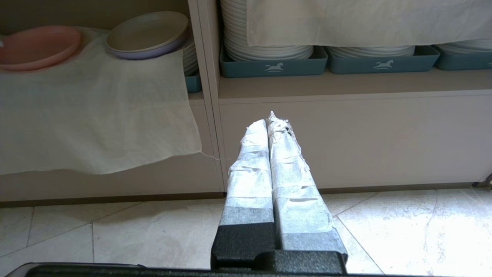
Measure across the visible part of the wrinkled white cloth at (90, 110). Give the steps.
Actual size: about 28.6 cm
Opposite edges: (79, 54), (103, 173)
Size in pixels = sqrt((103 - 79)^2 + (173 - 54)^2) = 121 px
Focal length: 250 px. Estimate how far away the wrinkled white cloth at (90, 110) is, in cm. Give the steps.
Distance from the camera = focal length * actual size / size in pixels = 250 * 28.6 / 121 = 59.1 cm
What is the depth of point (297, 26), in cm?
52.7
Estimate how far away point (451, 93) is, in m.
0.546
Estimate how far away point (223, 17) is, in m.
0.568
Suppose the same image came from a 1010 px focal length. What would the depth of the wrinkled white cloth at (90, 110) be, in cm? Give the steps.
Distance from the camera = focal length * actual size / size in pixels = 1010 * 28.6 / 121 = 238.7 cm
